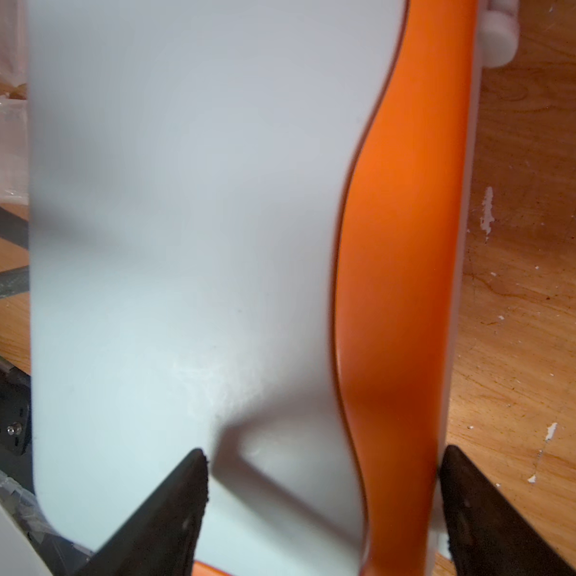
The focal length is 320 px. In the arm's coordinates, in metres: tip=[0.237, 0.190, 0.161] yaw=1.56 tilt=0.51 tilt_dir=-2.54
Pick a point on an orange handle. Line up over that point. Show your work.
Orange handle: pixel (393, 298)
Going straight down, the gripper lands at: (390, 345)
Gap right in the picture ≈ 0.019 m
Gap up in the picture ≈ 0.048 m
Picture right, in the arm's axes = (cos(yaw), sin(yaw)) = (cos(1.56), sin(1.56)) = (0.011, 1.000)
Picture up, in the arm's axes = (-sin(yaw), cos(yaw)) = (-1.000, 0.011)
Move = gap right × picture right + gap up × picture up = 0.019 × (0.011, 1.000) + 0.048 × (-1.000, 0.011) = (-0.048, 0.020) m
Target = tip + move = (0.237, 0.190) + (-0.048, 0.020) = (0.189, 0.210) m
Length of the move = √((-0.048)² + 0.020²) = 0.052 m
Already lined up (within 0.02 m)? 0.052 ≥ 0.02, so no
